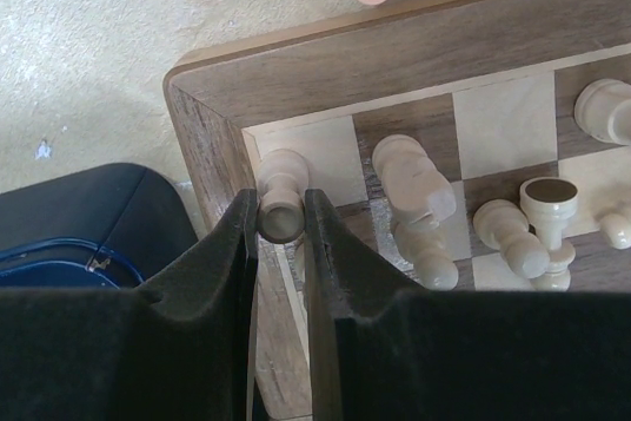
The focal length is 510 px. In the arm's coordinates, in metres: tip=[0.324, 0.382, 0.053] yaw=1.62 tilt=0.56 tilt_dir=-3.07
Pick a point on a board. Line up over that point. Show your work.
Board: pixel (459, 70)
Going straight down, the gripper lands at: (283, 153)
Error right in the picture ~ 0.052 m
Error up in the picture ~ 0.035 m
Picture right, in the arm's axes = (cos(yaw), sin(yaw)) = (cos(1.62), sin(1.62)) = (-0.049, 0.999)
Picture up, in the arm's axes = (-sin(yaw), cos(yaw)) = (-0.999, -0.049)
Move = error right * picture right + error up * picture up = 0.052 * (-0.049, 0.999) + 0.035 * (-0.999, -0.049) = (-0.038, 0.050) m
Goal = tip + move = (0.324, 0.382) + (-0.038, 0.050) = (0.286, 0.432) m
Distance to move = sqrt((-0.038)**2 + 0.050**2) = 0.063 m
Already lined up (within 0.02 m)? 0.063 >= 0.02, so no
